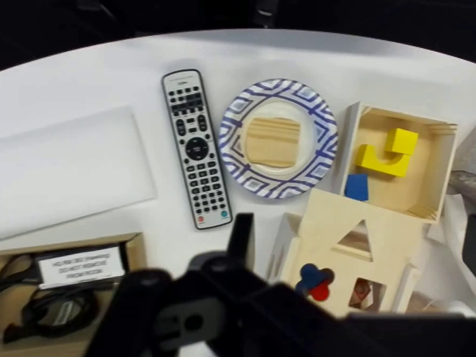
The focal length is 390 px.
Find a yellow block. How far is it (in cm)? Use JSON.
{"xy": [400, 141], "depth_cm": 50.4}
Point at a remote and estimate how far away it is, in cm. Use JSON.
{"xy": [183, 86], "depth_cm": 49.3}
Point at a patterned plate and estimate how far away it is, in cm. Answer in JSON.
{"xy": [280, 98], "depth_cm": 50.8}
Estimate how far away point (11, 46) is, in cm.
119.7
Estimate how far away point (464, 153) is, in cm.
51.4
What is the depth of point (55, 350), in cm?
47.9
